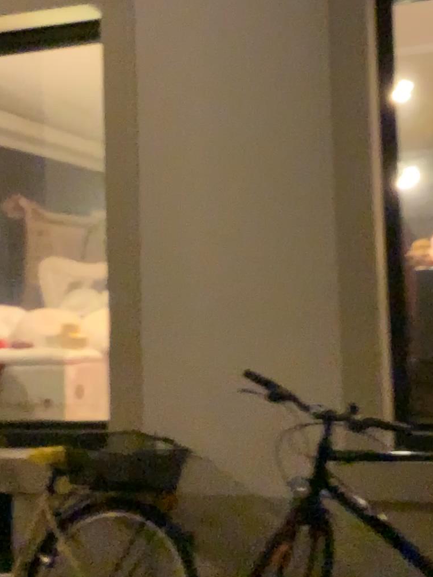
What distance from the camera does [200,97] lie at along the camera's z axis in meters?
3.78

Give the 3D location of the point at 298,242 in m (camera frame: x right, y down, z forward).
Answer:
(0.32, -0.18, 3.62)

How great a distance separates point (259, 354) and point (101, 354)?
900 mm

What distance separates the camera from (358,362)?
11.5 feet

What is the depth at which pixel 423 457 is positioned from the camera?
10.3ft

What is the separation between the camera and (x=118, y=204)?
3.93 m

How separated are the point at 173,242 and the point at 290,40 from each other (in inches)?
37.2

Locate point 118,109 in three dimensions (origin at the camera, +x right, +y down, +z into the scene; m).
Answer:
(-0.42, -0.76, 3.91)

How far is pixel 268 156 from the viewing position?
3.66 metres

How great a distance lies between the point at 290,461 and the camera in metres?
3.58

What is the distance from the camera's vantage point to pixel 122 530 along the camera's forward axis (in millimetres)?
3548

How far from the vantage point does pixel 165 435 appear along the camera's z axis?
382 centimetres

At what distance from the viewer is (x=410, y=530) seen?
133 inches

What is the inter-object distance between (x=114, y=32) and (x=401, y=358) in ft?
6.02

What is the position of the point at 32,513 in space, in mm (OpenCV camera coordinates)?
(-766, 935, 3954)
